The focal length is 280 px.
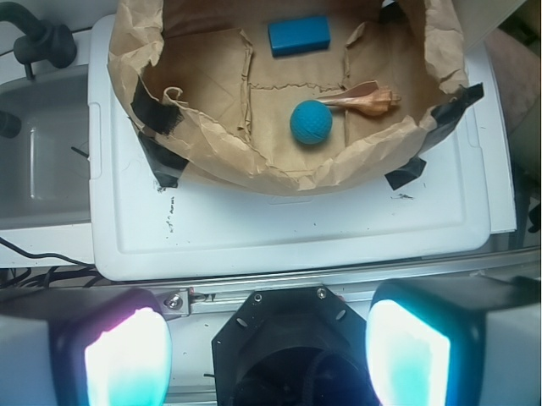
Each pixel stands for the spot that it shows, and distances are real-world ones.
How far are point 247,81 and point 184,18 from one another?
9.1cm

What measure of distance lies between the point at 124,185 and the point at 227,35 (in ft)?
0.63

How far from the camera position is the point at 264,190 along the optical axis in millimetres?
165

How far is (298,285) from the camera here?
27.1 centimetres

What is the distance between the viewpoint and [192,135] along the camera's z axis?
0.16 m

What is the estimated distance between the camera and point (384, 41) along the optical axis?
11.01 inches

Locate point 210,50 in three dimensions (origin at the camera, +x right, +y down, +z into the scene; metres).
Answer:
(-0.050, -0.166, 0.288)

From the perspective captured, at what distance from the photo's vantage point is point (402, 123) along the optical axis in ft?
0.52

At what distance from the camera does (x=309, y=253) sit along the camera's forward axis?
0.902 feet

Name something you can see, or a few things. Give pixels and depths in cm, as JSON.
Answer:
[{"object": "paper bag", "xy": [212, 135], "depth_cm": 15.7}, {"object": "blue ball", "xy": [312, 123], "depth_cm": 25.4}]

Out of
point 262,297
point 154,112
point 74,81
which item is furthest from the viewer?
point 74,81

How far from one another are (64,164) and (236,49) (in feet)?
0.88

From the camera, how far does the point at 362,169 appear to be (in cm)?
16.2

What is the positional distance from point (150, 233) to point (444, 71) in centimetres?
28.4

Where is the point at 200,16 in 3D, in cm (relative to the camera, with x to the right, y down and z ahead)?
(-5.9, -19.8, 27.8)

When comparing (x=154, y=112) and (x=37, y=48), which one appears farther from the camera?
(x=37, y=48)

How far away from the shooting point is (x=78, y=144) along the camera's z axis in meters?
0.36

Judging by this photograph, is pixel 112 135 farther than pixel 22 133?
No
